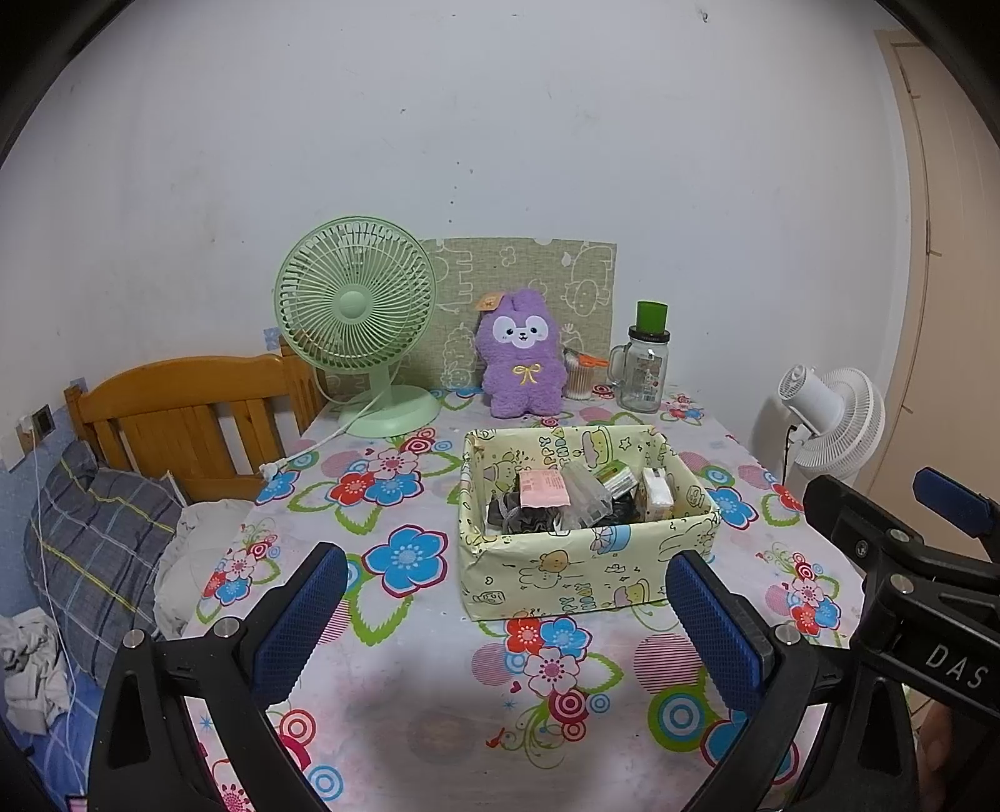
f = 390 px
(1) Should the camera pan right to bring the green lid to the centre of the shot?
Solution: yes
(2) If I exchange the positions of the purple plush bunny and the green desk fan, which way does the purple plush bunny travel in this photo, left or right?
Solution: left
(3) For someone standing in front of the camera and facing it, is the green lid to their right or left?
Solution: left
(4) Pick the item nearer the photo's right edge: the green desk fan or the purple plush bunny?
Solution: the purple plush bunny
(5) Viewed in portrait after a clockwise quarter-turn, does the wooden headboard at column 182, row 411 lie toward the top or bottom?
Solution: top
